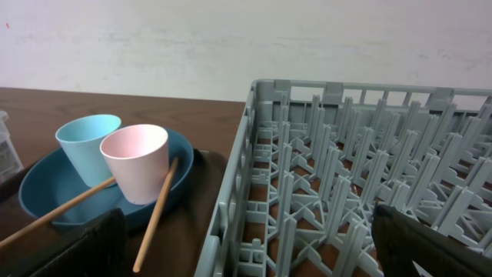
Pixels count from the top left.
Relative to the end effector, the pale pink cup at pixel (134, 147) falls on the left.
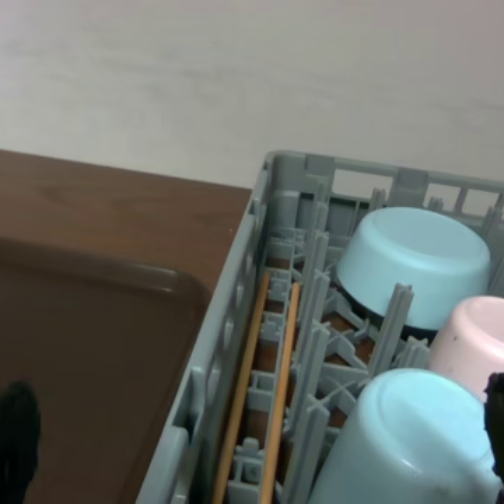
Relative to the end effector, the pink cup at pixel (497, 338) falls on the right.
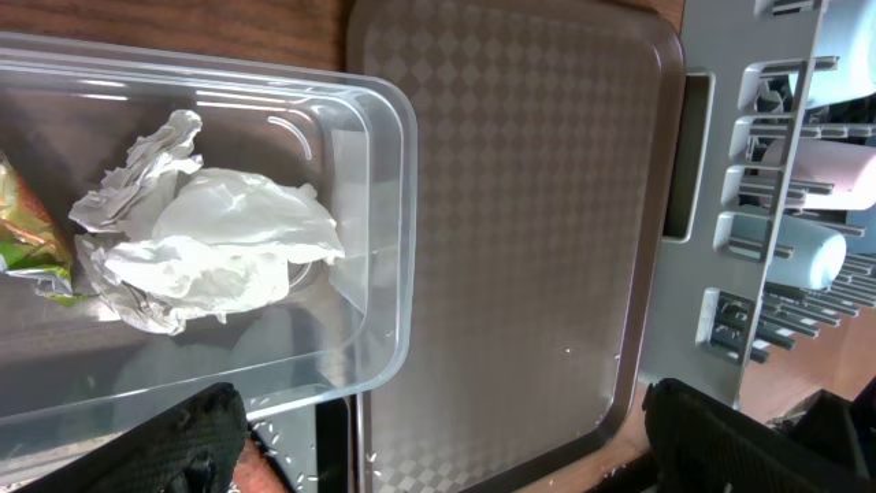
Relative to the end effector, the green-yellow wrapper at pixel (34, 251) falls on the left.
